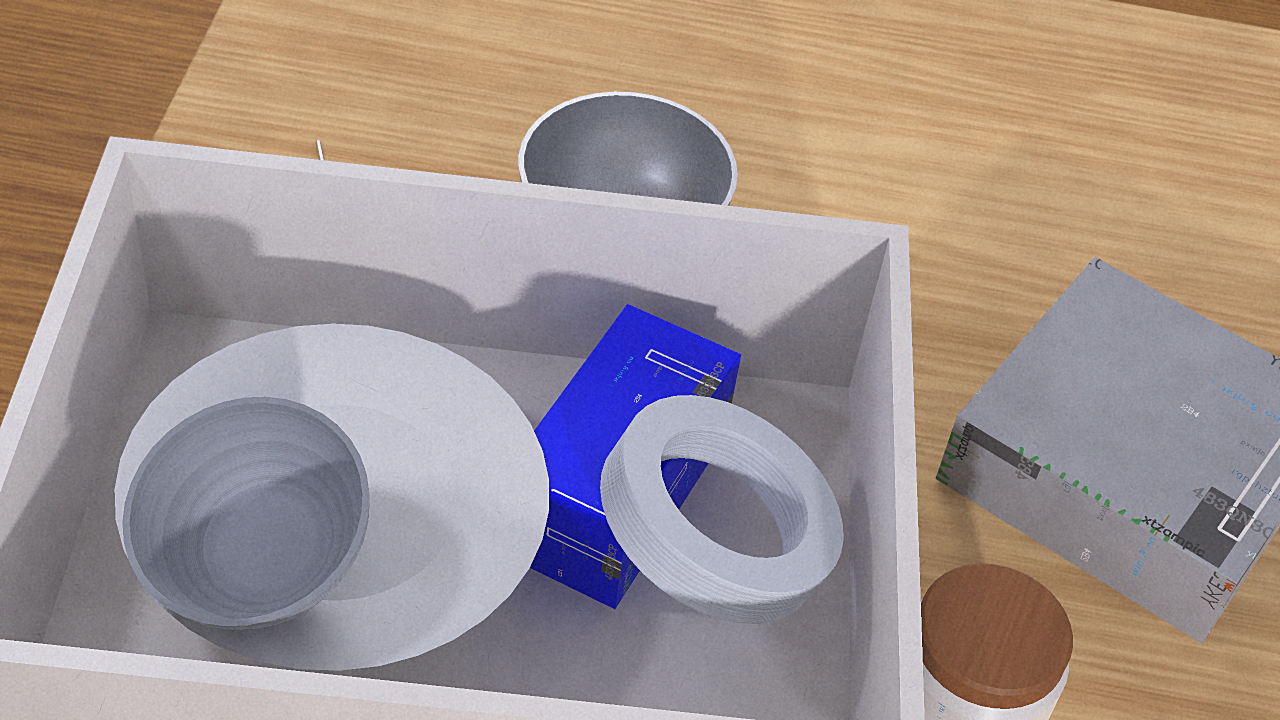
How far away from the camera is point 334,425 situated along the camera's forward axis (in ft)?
2.669

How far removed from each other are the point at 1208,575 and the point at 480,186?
15.82 inches

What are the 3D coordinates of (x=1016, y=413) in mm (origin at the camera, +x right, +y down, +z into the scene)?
(191, 27, 956)

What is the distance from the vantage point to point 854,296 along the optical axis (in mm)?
971

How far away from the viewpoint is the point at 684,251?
955mm

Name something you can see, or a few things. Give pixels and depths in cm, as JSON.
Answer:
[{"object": "bowl", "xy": [247, 513], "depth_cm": 83.8}]

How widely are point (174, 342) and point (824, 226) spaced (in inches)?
13.83

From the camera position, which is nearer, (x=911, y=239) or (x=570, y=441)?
(x=570, y=441)

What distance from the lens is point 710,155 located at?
3.559 feet

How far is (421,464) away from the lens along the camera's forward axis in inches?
34.94

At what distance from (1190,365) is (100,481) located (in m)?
0.563

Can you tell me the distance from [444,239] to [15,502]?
256 millimetres

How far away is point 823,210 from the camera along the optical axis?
3.669ft

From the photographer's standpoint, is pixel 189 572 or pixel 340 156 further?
pixel 340 156

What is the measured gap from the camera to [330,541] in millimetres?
828

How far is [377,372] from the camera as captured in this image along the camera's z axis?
91.2 centimetres

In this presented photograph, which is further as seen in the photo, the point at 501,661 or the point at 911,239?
the point at 911,239

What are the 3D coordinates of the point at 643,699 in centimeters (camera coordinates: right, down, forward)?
(0.2, 16.0, 88.8)
